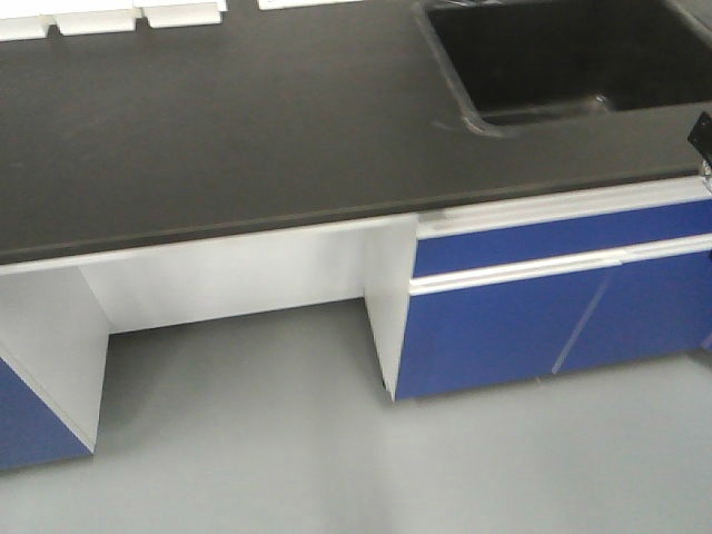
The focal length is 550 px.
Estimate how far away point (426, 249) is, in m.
0.856
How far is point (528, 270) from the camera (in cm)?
94.7
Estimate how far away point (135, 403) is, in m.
1.399
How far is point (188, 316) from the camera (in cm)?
144.5
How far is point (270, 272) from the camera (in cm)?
137.9
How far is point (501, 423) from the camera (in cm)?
135.3
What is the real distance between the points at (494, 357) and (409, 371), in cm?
18.8
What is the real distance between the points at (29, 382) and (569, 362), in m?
1.113
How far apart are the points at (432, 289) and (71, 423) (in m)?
0.761
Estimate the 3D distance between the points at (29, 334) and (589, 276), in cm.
100.5
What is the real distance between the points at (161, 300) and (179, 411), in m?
0.280
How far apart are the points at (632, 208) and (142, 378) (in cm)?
121.5
